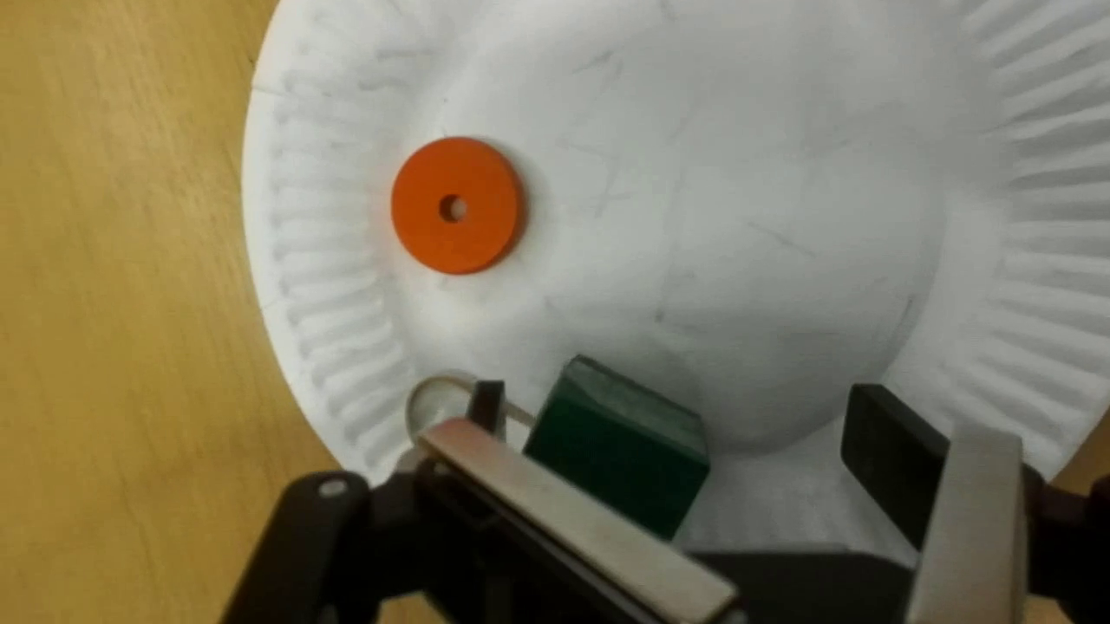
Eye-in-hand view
[request] Which has less clearance from the photo's top edge, the orange disc or the green block at 615,455?
[reply] the orange disc
[request] Suppose you tipped the photo onto its side so its top edge faced right. Which of the green block at 615,455 or the orange disc would sit nearer the left edge?
[reply] the green block
